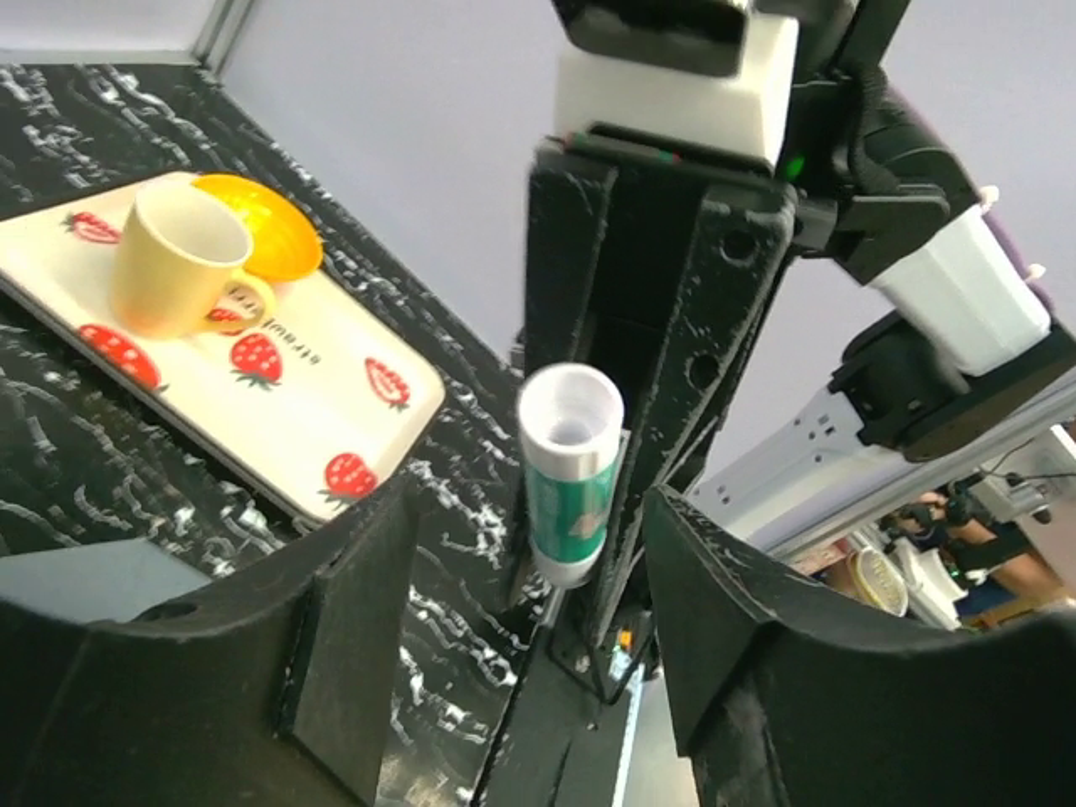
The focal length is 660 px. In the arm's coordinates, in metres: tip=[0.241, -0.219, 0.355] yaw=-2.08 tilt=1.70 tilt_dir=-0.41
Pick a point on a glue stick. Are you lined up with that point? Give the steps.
Glue stick: pixel (569, 402)
Spot straight below the gripper: (530, 495)
Error right in the image ≈ -0.014 m (as if seen from straight overhead; perspective puts the point's pixel right of the landing spot)
Error up in the image ≈ -0.004 m
Image right, in the arm's axes = (cos(yaw), sin(yaw)) = (cos(-2.08), sin(-2.08)) = (-0.487, -0.873)
Image up, in the arm's axes = (-sin(yaw), cos(yaw)) = (0.873, -0.487)
Move = error right × image right + error up × image up = -0.014 × (-0.487, -0.873) + (-0.004) × (0.873, -0.487) = (0.003, 0.014) m
New position = tip + move = (0.241, -0.219) + (0.003, 0.014) = (0.244, -0.205) m
Distance to move = √(0.003² + 0.014²) = 0.014 m
Lined up (within 0.02 m)? 0.014 < 0.02, so yes
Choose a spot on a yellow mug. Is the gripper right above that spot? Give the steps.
Yellow mug: pixel (165, 298)
Spot straight below the gripper: (530, 495)
Error right in the image ≈ -0.127 m
Error up in the image ≈ 0.318 m
Image right, in the arm's axes = (cos(yaw), sin(yaw)) = (cos(-2.08), sin(-2.08)) = (-0.487, -0.873)
Image up, in the arm's axes = (-sin(yaw), cos(yaw)) = (0.873, -0.487)
Move = error right × image right + error up × image up = -0.127 × (-0.487, -0.873) + 0.318 × (0.873, -0.487) = (0.339, -0.044) m
New position = tip + move = (0.241, -0.219) + (0.339, -0.044) = (0.580, -0.263) m
Distance to move = √(0.339² + (-0.044)²) = 0.342 m
Lined up (within 0.02 m)? 0.342 ≥ 0.02, so no
